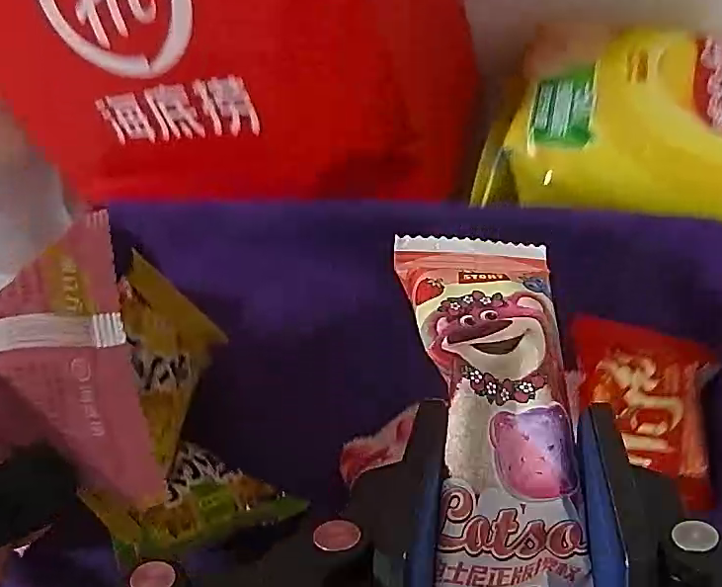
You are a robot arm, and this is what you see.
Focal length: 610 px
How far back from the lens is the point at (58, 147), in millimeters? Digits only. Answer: 301
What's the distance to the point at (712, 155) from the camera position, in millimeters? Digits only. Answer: 209
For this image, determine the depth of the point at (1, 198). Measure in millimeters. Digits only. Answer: 330
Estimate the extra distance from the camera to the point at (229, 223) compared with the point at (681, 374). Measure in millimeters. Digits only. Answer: 119
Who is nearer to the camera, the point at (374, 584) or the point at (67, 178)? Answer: point at (374, 584)
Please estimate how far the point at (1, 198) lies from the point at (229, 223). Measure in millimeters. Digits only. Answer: 172
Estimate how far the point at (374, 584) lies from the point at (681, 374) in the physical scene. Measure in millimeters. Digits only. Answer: 136
